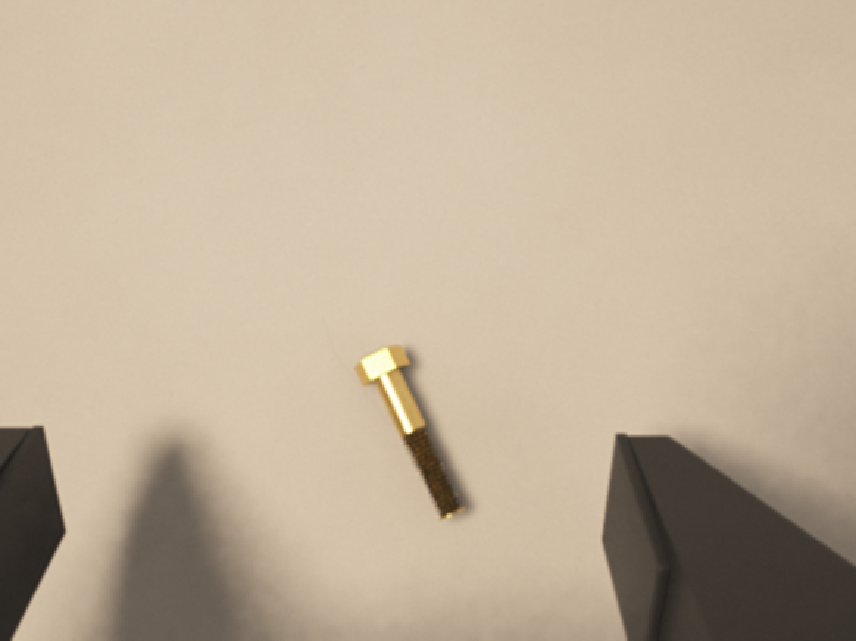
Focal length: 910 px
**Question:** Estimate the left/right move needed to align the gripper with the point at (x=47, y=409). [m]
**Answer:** Left 0.044 meters.

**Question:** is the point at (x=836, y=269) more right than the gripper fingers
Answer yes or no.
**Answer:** Yes.

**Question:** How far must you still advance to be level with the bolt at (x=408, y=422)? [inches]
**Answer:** About 0.5 inches.

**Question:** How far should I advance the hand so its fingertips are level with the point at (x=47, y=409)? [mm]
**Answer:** About 23 millimeters.

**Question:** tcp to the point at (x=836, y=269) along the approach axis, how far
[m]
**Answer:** About 0.024 meters.

